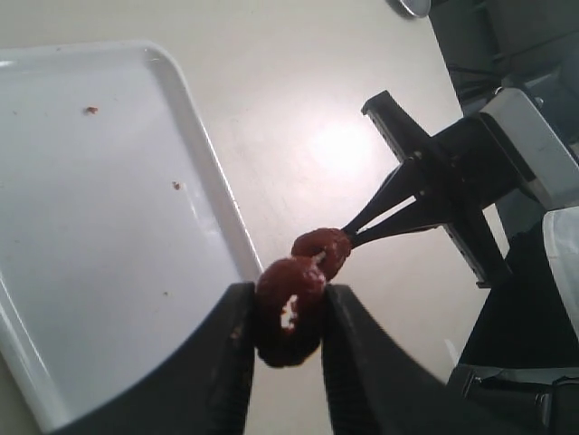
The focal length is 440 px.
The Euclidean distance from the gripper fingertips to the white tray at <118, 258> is two hundred seventeen millimetres.
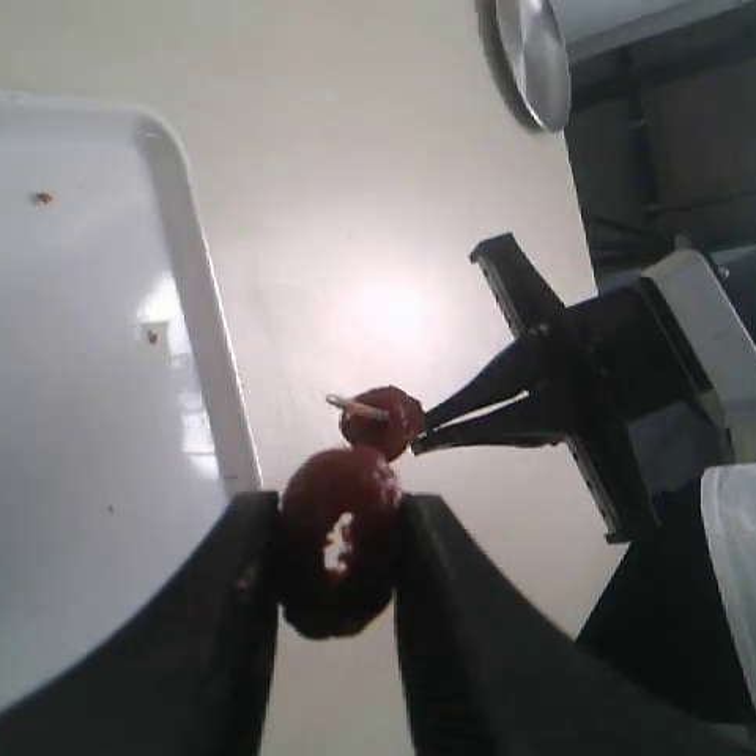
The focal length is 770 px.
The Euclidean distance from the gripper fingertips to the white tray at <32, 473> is two hundred thirty-one millimetres.
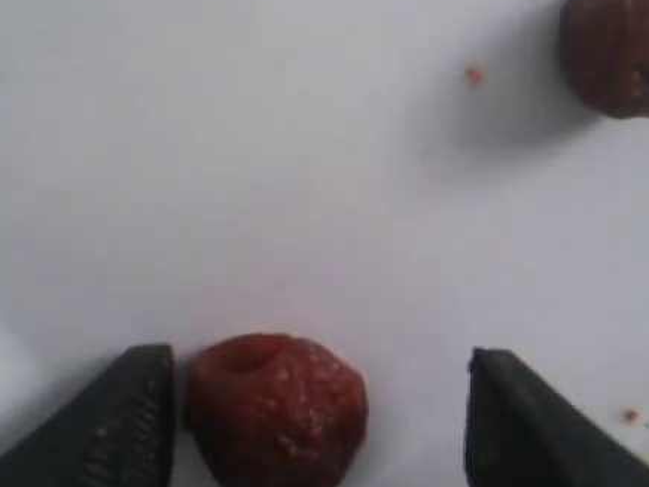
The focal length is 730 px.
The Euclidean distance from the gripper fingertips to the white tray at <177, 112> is fifty-two millimetres.
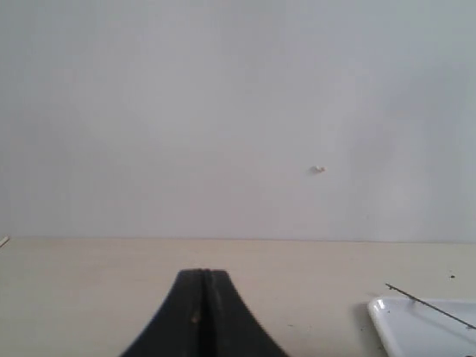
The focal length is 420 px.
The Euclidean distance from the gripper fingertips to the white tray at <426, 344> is four hundred forty millimetres.
